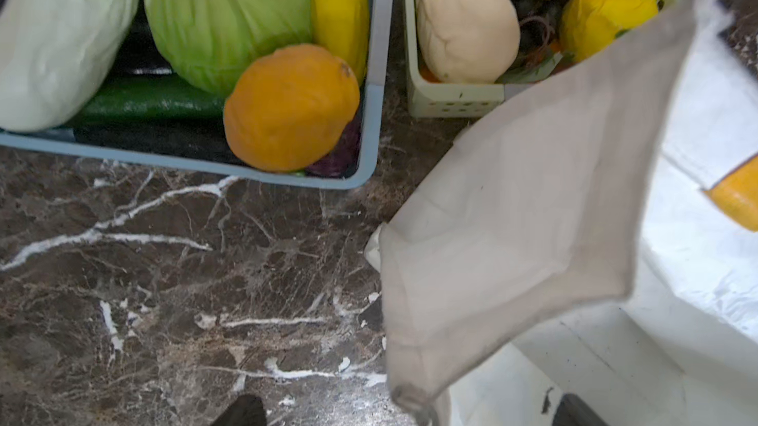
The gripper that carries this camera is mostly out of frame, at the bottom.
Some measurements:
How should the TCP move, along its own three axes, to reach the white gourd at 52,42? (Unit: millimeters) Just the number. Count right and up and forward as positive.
[-192, 85, 151]
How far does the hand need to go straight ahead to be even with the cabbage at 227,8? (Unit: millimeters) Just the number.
161
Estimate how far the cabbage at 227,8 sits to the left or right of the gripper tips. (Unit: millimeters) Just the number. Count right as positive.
-97
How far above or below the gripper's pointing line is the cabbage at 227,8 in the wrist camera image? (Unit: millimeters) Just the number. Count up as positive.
100
